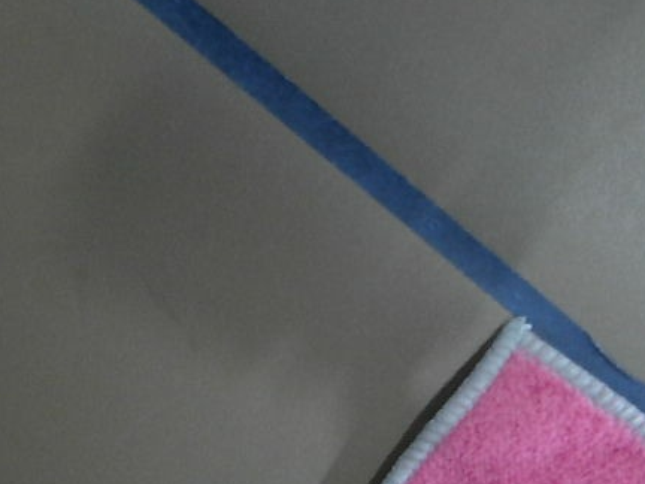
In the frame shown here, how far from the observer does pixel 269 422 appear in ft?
0.647

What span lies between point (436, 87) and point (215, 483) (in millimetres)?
128

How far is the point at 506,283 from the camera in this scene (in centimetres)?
19.8

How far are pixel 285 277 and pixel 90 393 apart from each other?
0.205ft

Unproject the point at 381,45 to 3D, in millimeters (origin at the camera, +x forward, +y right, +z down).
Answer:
(195, 16, -54)

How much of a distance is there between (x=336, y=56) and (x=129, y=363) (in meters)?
0.102

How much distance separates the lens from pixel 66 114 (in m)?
0.193

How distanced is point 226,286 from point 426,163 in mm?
66

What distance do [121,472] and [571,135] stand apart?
0.160m

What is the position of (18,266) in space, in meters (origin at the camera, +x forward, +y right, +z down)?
(0.194, -0.081, 0.007)

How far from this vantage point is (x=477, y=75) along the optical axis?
0.196m

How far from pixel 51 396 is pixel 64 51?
9.3 centimetres

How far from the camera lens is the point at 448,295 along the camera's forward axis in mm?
198

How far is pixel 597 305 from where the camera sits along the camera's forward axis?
19.9 cm

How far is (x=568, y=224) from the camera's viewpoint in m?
0.198

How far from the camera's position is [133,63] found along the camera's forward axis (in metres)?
0.193

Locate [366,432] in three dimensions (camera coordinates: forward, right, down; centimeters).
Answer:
(19.8, 1.3, 5.5)

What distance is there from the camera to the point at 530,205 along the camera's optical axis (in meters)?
0.198
